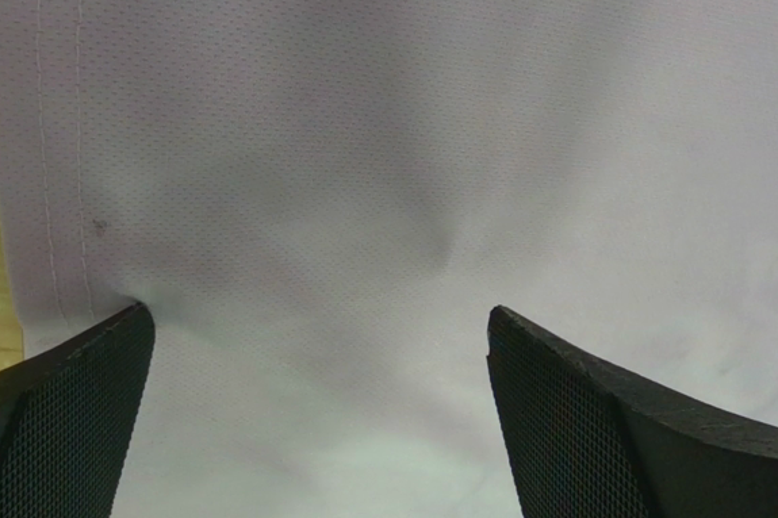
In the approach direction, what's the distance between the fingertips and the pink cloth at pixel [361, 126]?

24 mm.

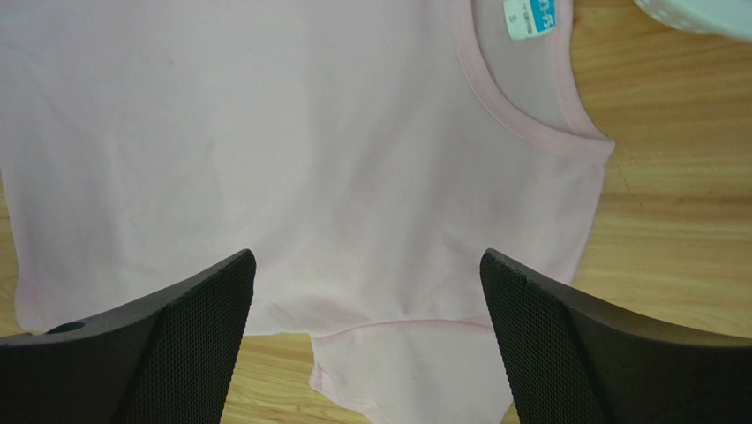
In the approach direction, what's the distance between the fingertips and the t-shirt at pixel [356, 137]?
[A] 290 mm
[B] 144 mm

B

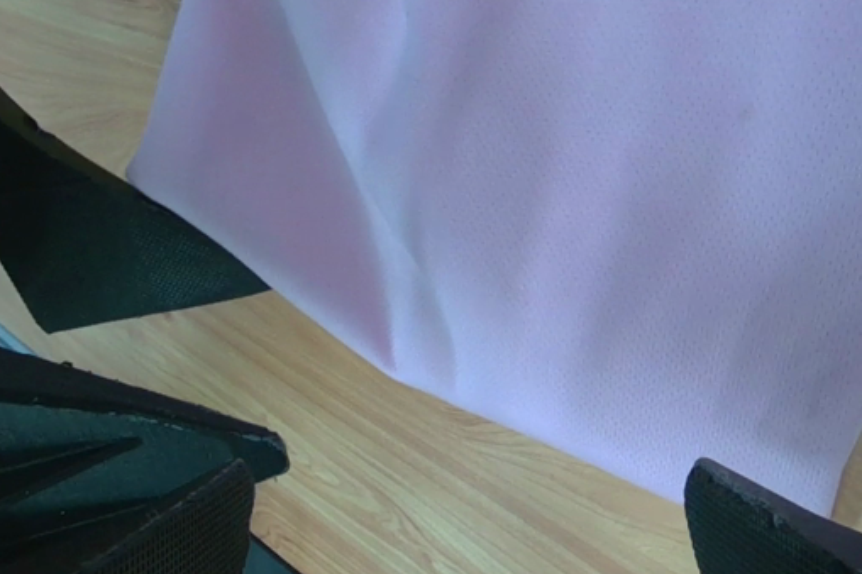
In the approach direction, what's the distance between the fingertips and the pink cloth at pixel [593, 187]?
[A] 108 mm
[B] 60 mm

B

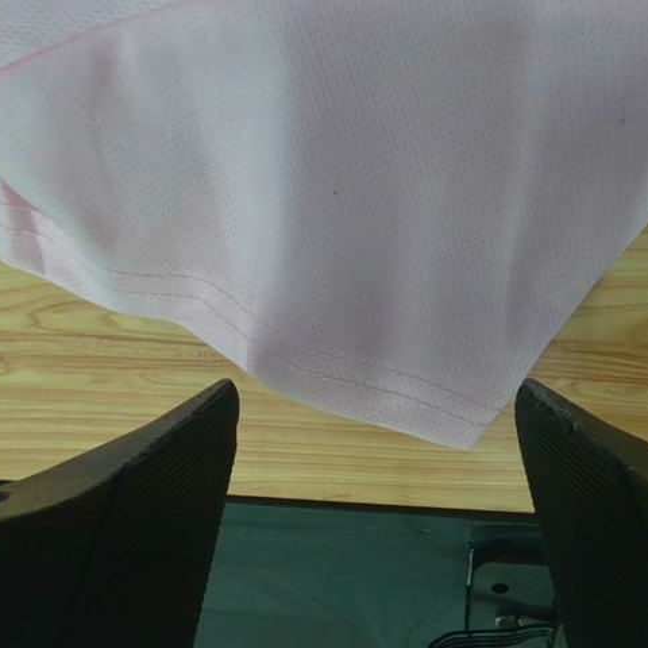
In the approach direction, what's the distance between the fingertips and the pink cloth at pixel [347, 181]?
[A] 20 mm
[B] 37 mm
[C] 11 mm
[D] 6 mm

B

